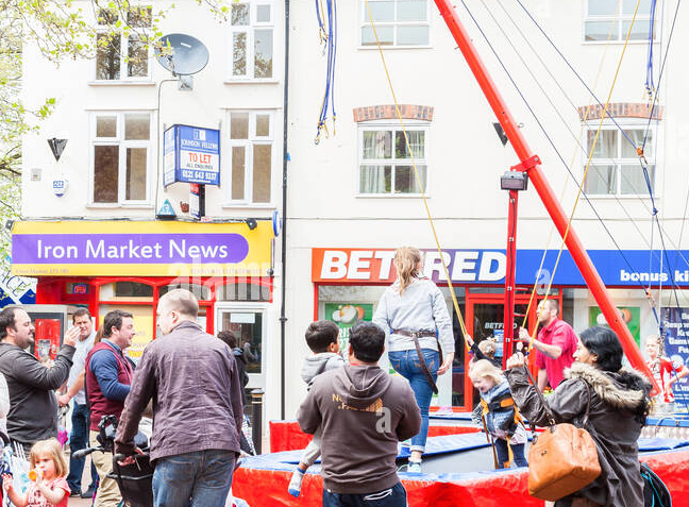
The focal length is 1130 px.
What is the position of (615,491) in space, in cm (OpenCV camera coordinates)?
(142, 126, 608)

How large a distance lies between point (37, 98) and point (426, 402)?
1729cm

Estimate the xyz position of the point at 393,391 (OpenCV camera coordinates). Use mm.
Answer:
(298, 841, 6879)

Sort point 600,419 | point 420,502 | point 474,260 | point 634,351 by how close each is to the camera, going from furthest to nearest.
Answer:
point 474,260 > point 634,351 > point 420,502 > point 600,419

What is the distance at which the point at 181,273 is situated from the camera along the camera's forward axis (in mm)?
23735

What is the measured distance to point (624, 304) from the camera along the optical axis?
23.1 metres

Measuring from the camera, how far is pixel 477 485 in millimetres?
7498

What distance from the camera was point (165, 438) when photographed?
679 cm

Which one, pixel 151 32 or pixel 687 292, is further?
pixel 687 292

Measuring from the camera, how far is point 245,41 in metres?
24.1

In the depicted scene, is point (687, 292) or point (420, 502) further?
point (687, 292)

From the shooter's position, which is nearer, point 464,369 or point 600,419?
point 600,419

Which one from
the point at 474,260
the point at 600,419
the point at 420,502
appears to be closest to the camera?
the point at 600,419

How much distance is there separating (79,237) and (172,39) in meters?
4.60

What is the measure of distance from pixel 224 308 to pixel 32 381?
1589 cm

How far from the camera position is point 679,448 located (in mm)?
10104

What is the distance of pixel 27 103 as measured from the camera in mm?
24461

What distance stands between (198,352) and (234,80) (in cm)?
1753

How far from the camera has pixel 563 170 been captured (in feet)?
75.7

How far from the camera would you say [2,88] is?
26.0 metres

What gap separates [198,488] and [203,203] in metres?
17.1

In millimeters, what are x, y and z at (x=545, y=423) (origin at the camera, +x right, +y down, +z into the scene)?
(1076, 918, 6161)

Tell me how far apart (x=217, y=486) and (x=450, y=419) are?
6265 mm
